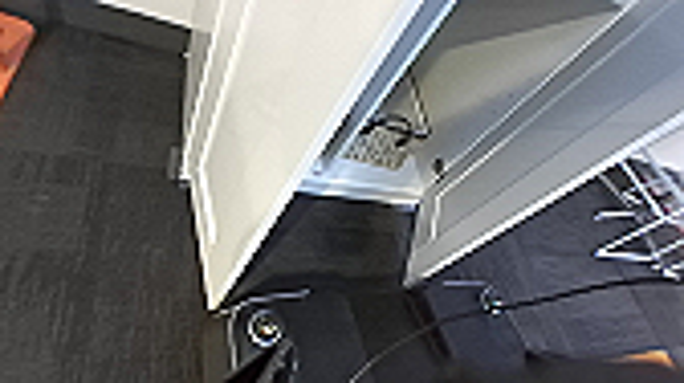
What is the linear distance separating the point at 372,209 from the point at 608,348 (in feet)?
3.387

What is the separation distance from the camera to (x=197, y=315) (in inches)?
32.57

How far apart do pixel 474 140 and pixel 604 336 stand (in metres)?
0.938

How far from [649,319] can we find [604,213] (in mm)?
556

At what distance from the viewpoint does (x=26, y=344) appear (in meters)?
0.670

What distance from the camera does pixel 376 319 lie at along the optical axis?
29.84 inches

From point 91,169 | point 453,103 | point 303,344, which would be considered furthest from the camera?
point 453,103

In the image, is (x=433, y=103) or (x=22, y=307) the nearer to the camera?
(x=22, y=307)

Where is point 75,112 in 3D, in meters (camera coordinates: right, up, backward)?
(-0.692, 0.237, -0.959)

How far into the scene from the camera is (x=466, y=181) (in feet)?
3.588

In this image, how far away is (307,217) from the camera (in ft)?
3.690

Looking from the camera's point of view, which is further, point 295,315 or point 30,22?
point 30,22

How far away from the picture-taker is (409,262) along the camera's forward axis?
3.889 ft

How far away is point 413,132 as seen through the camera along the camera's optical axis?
118.5cm

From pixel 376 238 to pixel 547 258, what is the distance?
2.661 feet

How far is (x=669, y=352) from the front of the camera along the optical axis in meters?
1.511

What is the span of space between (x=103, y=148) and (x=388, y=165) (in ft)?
2.880

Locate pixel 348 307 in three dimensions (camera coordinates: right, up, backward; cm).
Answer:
(2.1, -20.3, -70.0)

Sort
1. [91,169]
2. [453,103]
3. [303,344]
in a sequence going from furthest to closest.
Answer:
[453,103] → [91,169] → [303,344]

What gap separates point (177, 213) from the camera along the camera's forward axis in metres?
0.936

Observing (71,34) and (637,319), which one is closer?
(71,34)

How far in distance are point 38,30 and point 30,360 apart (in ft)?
3.016

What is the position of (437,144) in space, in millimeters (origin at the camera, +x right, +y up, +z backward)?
(355, 201, -1292)
